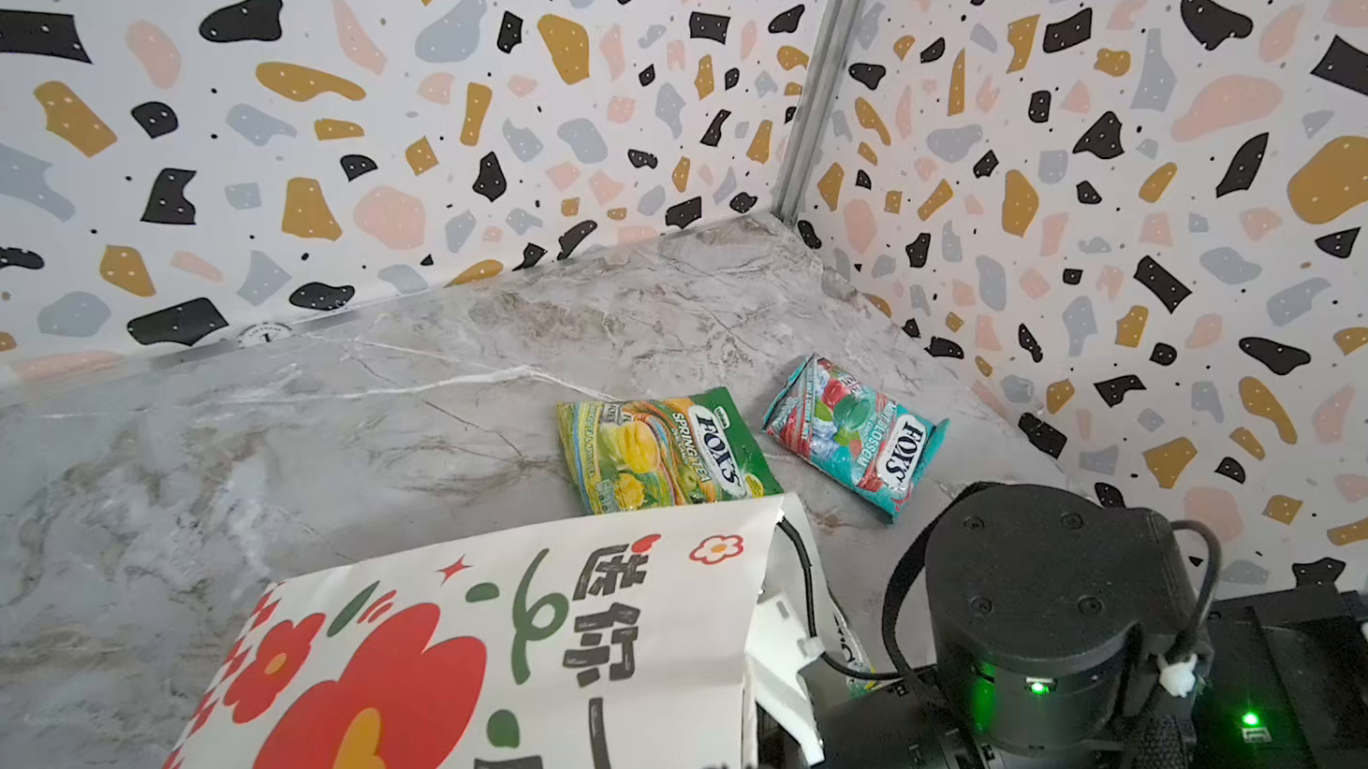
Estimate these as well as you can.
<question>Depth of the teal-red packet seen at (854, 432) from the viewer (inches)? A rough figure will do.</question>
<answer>About 22 inches</answer>
